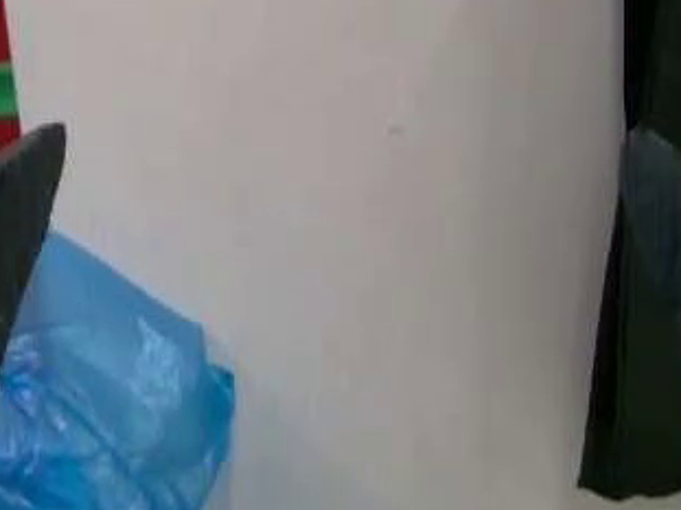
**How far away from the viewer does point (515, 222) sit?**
518 millimetres

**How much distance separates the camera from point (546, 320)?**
539 millimetres

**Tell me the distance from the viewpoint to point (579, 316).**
537 millimetres

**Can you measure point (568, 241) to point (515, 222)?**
39 millimetres

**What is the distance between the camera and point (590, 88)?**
491 millimetres

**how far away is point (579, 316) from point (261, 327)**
233 millimetres

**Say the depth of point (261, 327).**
543 millimetres

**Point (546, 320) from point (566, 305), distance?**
16 millimetres

